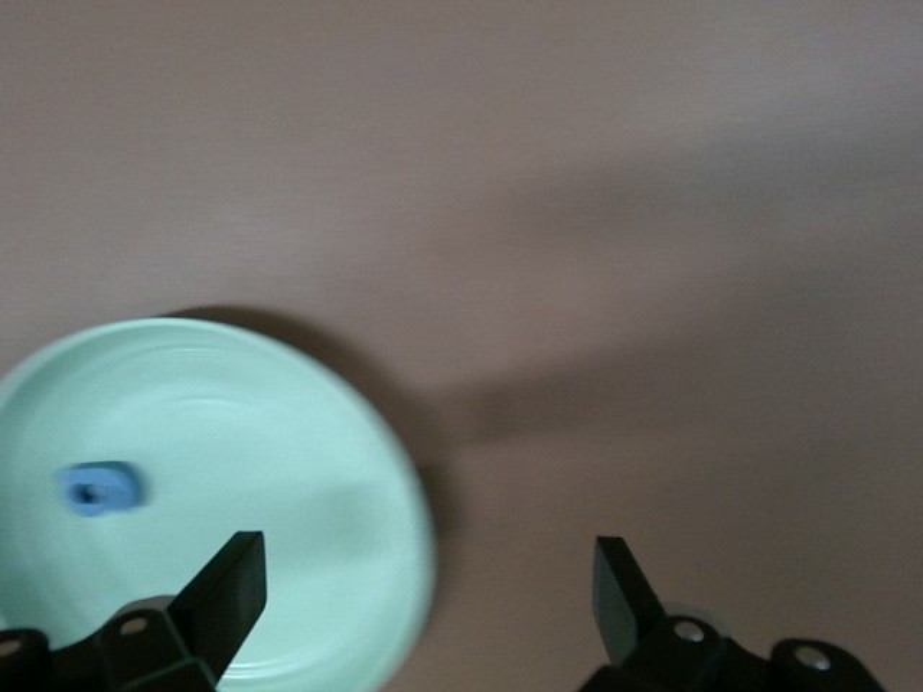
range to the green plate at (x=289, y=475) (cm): 24.9
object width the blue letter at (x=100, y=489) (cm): 2.3
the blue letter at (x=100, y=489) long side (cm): 3.3
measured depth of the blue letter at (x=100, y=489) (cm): 24.7
